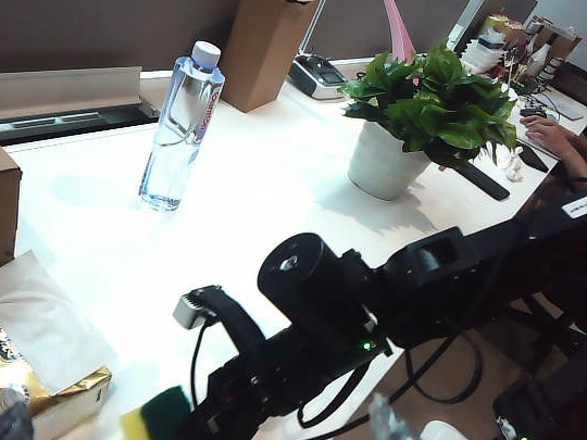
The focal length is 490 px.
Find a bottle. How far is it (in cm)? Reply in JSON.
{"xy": [180, 126], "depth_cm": 61.5}
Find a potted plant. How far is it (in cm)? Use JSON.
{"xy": [414, 114], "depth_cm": 80.4}
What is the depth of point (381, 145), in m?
0.89
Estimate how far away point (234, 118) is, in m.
1.01
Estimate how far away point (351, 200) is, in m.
0.92
